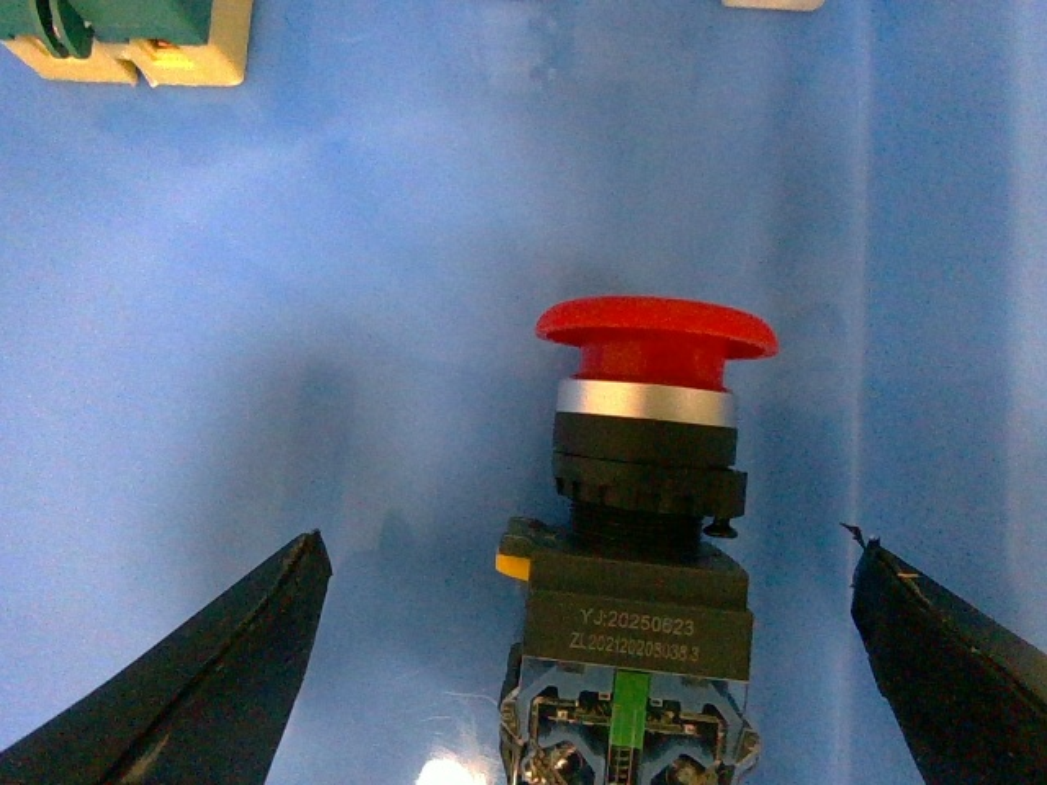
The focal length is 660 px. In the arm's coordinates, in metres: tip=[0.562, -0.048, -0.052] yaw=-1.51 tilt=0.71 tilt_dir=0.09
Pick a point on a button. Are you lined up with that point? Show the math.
Button: pixel (647, 491)
Where the gripper would land if lowered vertically: (579, 539)
Offset right in the picture ≈ 0.009 m
Offset up in the picture ≈ 0.007 m
Picture right, in the arm's axes = (cos(yaw), sin(yaw)) = (cos(-1.51), sin(-1.51)) = (0.061, -0.998)
Picture up, in the arm's axes = (-sin(yaw), cos(yaw)) = (0.998, 0.061)
Move = offset right × picture right + offset up × picture up = 0.009 × (0.061, -0.998) + 0.007 × (0.998, 0.061) = (0.008, -0.009) m
Target = tip + move = (0.562, -0.048) + (0.008, -0.009) = (0.570, -0.057) m
Distance to move = √(0.008² + (-0.009)²) = 0.012 m
Lined up (within 0.02 m)? 0.012 < 0.02, so yes
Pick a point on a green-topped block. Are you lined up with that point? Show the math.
Green-topped block: pixel (121, 31)
Where the gripper would land if lowered vertically: (579, 539)
Offset right in the picture ≈ -0.083 m
Offset up in the picture ≈ 0.088 m
Picture right, in the arm's axes = (cos(yaw), sin(yaw)) = (cos(-1.51), sin(-1.51)) = (0.061, -0.998)
Picture up, in the arm's axes = (-sin(yaw), cos(yaw)) = (0.998, 0.061)
Move = offset right × picture right + offset up × picture up = -0.083 × (0.061, -0.998) + 0.088 × (0.998, 0.061) = (0.083, 0.088) m
Target = tip + move = (0.562, -0.048) + (0.083, 0.088) = (0.645, 0.040) m
Distance to move = √(0.083² + 0.088²) = 0.121 m
Lined up (within 0.02 m)? 0.121 ≥ 0.02, so no
